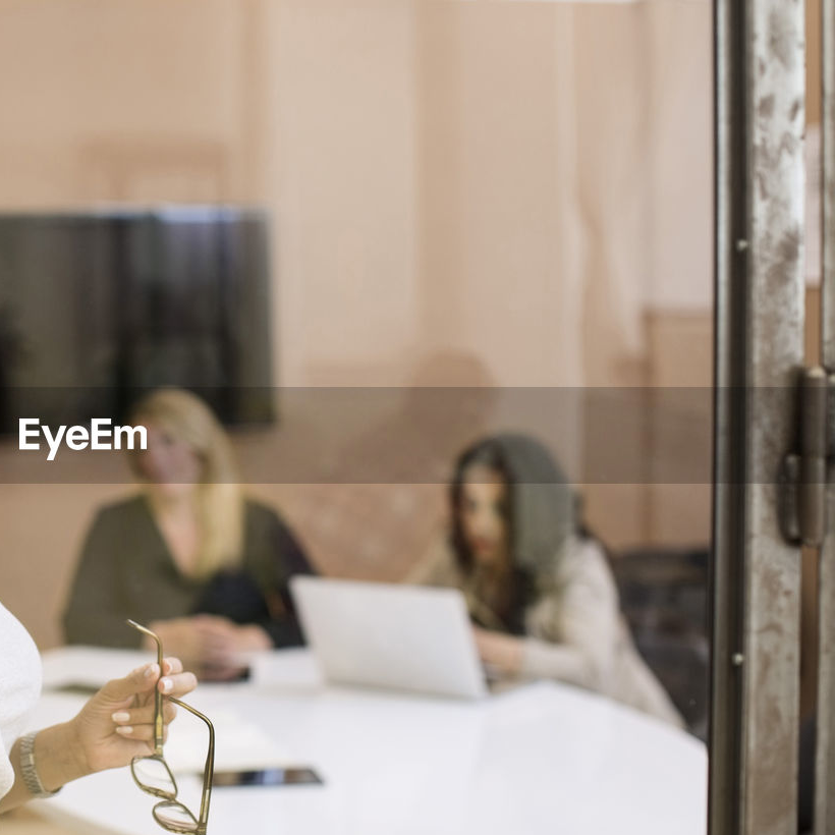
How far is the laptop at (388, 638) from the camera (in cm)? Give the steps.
Opposite edges: (291, 580), (485, 694)
Real size ≈ 25.5 cm
Apparent size = √((485 − 291)² + (694 − 580)²) = 225 px
Focal length ≈ 2970 px
Depth = focal length × real size ÷ apparent size = 2970 × 25.5 ÷ 225 = 336.6 cm
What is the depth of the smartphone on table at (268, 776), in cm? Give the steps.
Opposite edges: (212, 778), (320, 776)
Real size ≈ 9.3 cm
Apparent size = √((320 − 212)² + (778 − 776)²) = 108 px
Depth = focal length × real size ÷ apparent size = 2970 × 9.3 ÷ 108 = 255.8 cm
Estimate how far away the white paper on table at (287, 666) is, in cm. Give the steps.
Opposite edges: (251, 676), (324, 676)
Real size ≈ 6.9 cm
Apparent size = 324 − 251 = 73 px
Depth = focal length × real size ÷ apparent size = 2970 × 6.9 ÷ 73 = 280.7 cm
